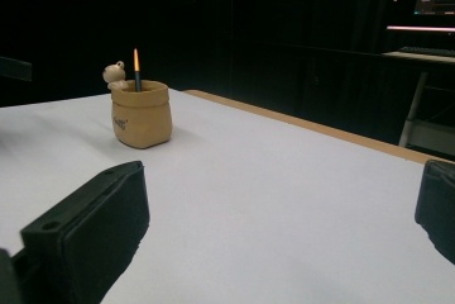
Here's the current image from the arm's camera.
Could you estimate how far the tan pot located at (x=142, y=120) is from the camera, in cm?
35.6 cm.
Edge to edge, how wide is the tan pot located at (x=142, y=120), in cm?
7.3 cm.
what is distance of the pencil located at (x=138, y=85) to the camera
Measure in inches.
15.0 in.
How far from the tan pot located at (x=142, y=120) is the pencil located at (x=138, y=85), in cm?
5.9 cm.
